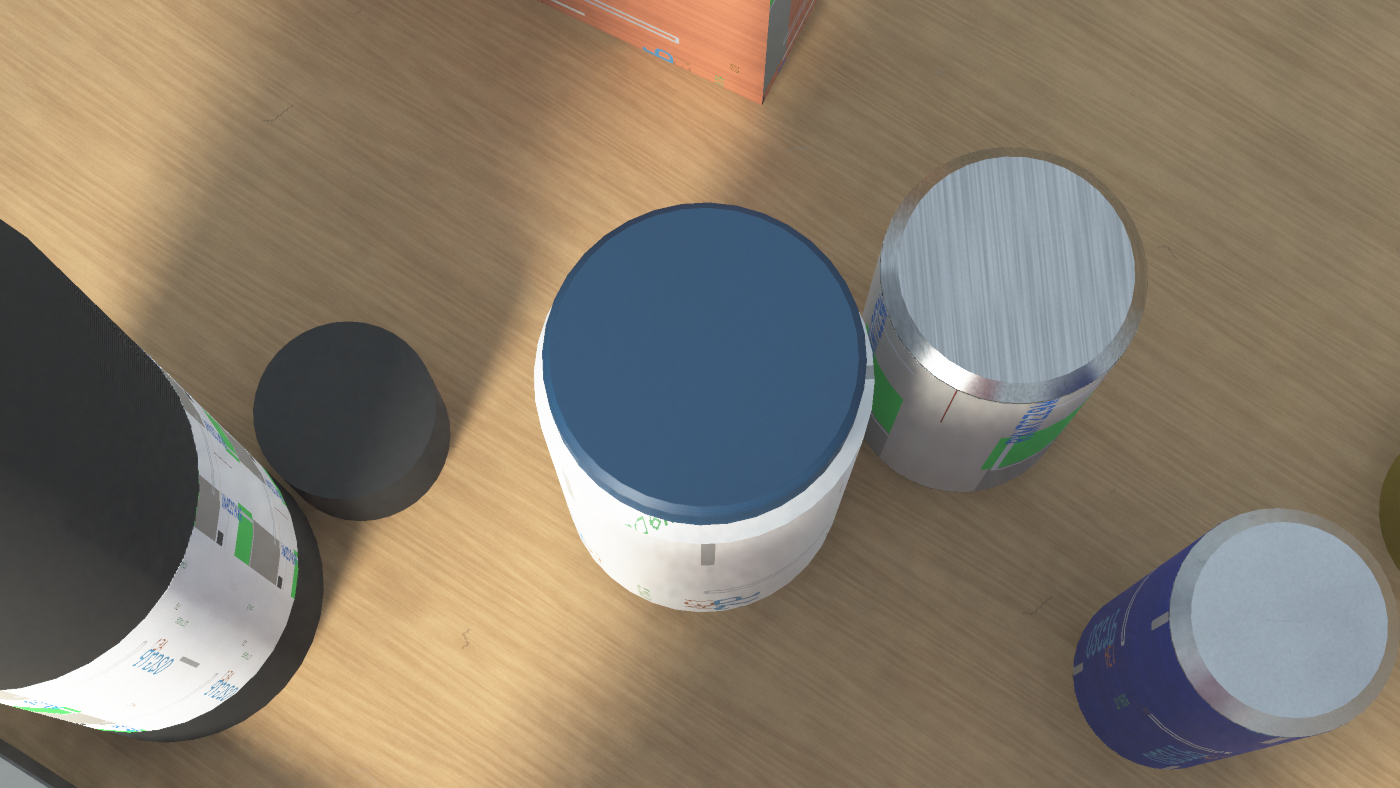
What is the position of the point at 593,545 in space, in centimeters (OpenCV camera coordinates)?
(-2.9, 4.2, 56.5)

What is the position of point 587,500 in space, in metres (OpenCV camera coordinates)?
(-0.027, 0.025, 0.485)

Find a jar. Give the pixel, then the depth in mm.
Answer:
[703, 402], 467 mm

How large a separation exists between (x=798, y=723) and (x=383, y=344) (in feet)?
0.533

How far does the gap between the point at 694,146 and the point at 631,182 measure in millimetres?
23

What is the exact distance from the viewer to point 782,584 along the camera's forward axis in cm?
59.2

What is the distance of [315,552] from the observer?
23.55 inches

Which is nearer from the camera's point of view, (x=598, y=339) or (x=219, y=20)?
(x=598, y=339)

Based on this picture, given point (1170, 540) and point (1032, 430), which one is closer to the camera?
point (1032, 430)

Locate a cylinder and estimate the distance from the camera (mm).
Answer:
(352,421), 580 mm

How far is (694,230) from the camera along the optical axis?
47.7cm

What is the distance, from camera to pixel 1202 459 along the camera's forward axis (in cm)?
61.3

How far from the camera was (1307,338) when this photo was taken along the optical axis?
0.622 meters

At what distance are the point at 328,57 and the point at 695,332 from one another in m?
0.227

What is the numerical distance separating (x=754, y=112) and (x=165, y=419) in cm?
26.3

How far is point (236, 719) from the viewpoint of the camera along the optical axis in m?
0.587

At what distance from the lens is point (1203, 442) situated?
2.016 ft

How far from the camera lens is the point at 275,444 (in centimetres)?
57.8

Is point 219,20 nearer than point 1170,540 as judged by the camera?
No
